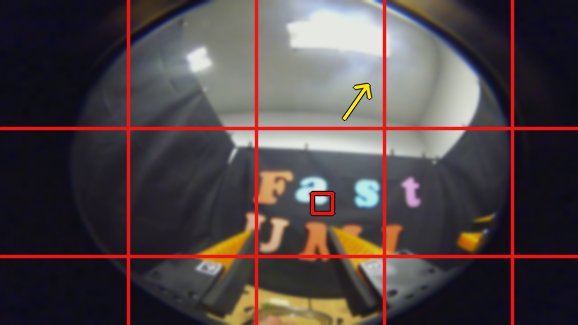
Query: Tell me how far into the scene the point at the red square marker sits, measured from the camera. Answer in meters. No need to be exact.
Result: Roughly 0.95m
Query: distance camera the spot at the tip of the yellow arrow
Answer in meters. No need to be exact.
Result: Roughly 1.55m
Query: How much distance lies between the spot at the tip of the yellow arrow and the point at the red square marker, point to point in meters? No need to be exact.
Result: Roughly 1.94m
